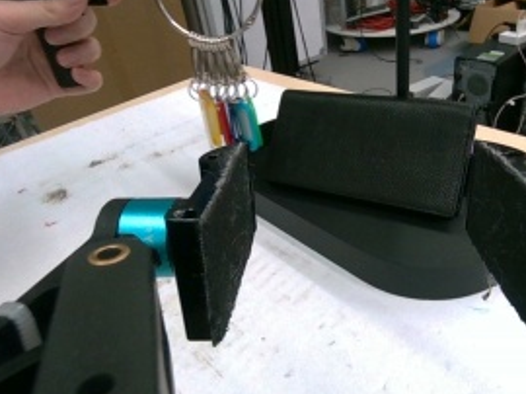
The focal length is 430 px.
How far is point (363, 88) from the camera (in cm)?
229.6
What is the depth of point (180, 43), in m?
1.829
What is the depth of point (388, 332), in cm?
26.6
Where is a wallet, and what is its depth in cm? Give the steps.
Location: (371, 149)
Opposite edges: (359, 200), (380, 97)
Span in the image = √((380 - 359)² + (200 - 97)²) = 105 px
Physical span ≈ 9.2 cm
Depth = focal length · physical span / span in the image = 430 · 9.2 / 105 = 37.7 cm
